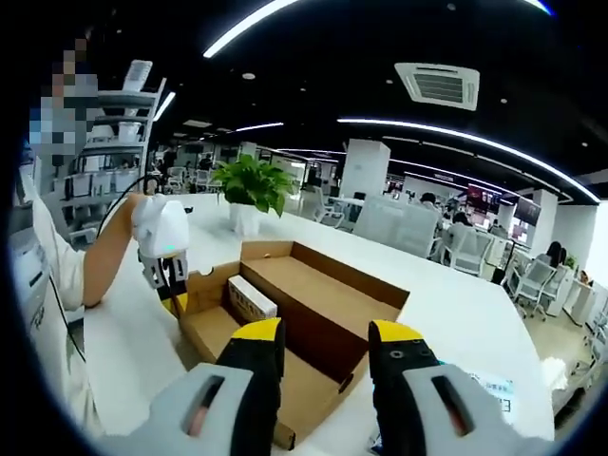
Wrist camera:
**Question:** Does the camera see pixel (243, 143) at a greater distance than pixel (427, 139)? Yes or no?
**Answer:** yes

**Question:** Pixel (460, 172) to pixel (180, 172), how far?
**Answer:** 7.29 metres

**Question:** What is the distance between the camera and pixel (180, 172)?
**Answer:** 4.27 metres

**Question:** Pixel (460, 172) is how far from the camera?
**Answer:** 3.95 metres

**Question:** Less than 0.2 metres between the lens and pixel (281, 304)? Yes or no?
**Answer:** no

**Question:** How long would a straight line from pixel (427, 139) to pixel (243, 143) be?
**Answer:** 4.73 metres

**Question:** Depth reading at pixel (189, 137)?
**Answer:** 4.19 metres

